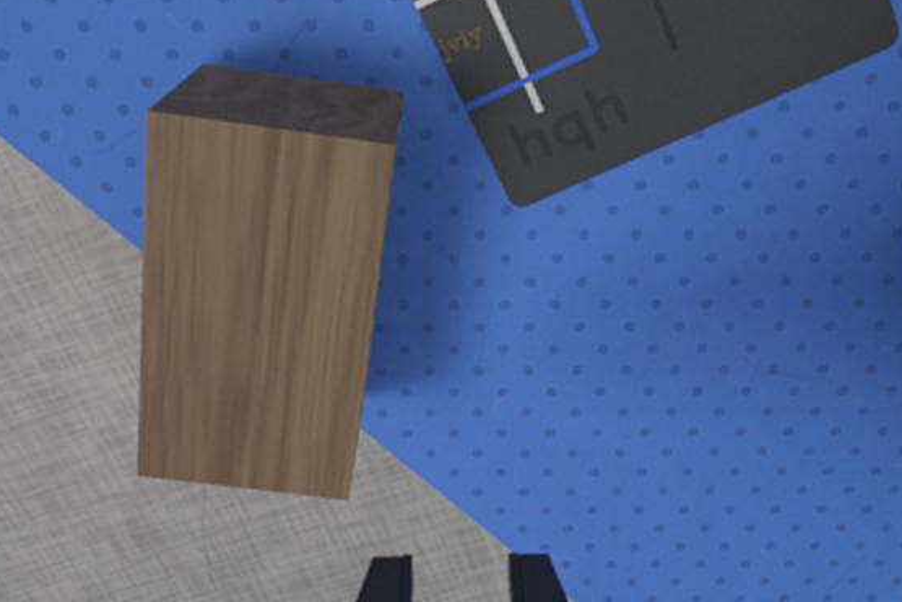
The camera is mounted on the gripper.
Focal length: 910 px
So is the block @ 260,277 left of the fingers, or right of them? Left.
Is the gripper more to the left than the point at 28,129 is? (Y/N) N
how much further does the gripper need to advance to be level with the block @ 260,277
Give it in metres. 0.028 m from the fingertips.
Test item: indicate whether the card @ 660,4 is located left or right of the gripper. I'm going with right.
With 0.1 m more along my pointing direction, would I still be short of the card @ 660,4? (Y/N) N
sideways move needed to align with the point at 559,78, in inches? Just about 0.8 in to the right.
